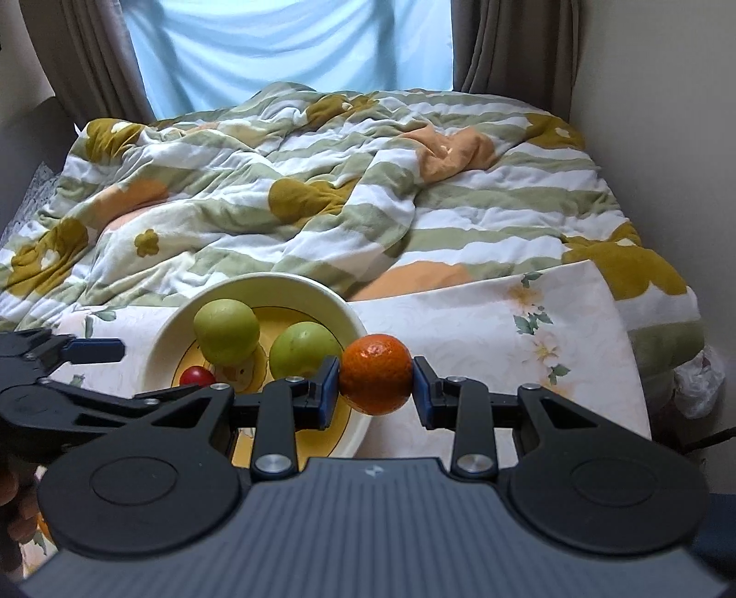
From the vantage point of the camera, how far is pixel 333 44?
42.55 inches

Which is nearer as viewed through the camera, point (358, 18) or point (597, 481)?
point (597, 481)

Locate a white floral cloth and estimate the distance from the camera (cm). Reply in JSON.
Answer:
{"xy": [506, 317], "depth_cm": 28.3}

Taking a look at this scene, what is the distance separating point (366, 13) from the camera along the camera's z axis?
3.240 feet

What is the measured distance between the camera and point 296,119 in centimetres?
89.9

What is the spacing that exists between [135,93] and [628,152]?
1.749 metres

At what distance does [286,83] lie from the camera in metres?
1.052

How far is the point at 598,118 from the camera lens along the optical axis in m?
0.809

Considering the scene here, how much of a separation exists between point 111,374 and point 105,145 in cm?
87.7

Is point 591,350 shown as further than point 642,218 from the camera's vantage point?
No

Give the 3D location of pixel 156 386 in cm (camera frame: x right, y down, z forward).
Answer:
(-18.2, 8.8, 23.7)

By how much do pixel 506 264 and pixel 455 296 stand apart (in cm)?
22.2

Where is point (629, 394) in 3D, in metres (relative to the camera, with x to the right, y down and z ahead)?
(0.209, 0.092, 0.210)

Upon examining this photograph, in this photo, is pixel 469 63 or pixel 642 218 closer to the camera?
pixel 642 218

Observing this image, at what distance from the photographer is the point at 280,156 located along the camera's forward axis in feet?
2.719

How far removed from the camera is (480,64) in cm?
98.3

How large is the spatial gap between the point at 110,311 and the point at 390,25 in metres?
1.283

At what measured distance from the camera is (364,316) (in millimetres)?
308
